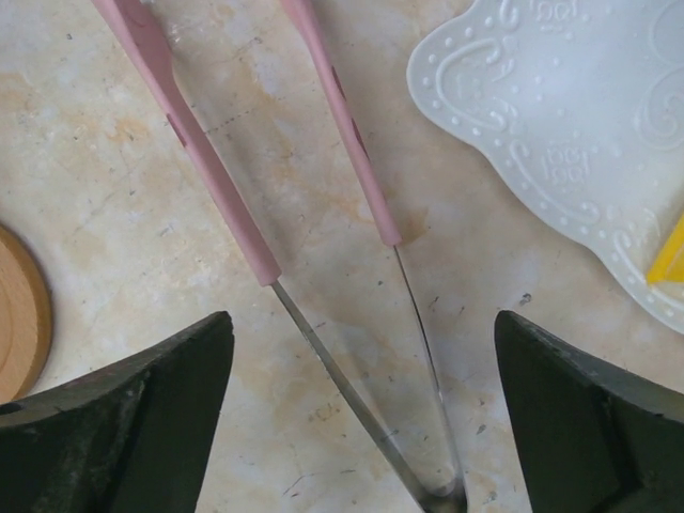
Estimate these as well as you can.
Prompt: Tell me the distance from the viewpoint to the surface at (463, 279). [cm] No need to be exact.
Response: Roughly 18 cm.

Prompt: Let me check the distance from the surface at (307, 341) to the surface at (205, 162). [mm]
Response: Roughly 78 mm.

